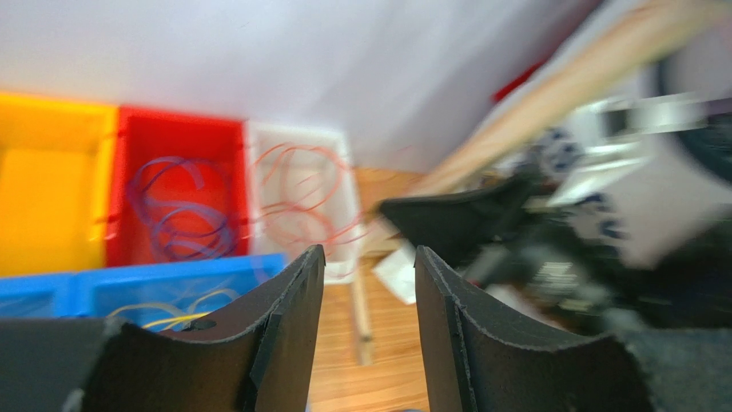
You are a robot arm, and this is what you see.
How far the fingers are from the red bin near (176, 138)?
A: 182 mm B: 348 mm
B

Please say if the white bin near (339, 146) is on the left or right of the tool.
A: left B: right
A

What is the remaining forward travel for the fingers to reach the white bin near (339, 146)?
A: 272 mm B: 408 mm
A

How far must the jaws travel forward to reach the level of the yellow bin near (47, 189)?
A: 59 mm B: 170 mm C: 35 mm D: 100 mm
B

Tell me if the yellow bin near (47, 189) is further right than the fingers.
A: No B: Yes
A

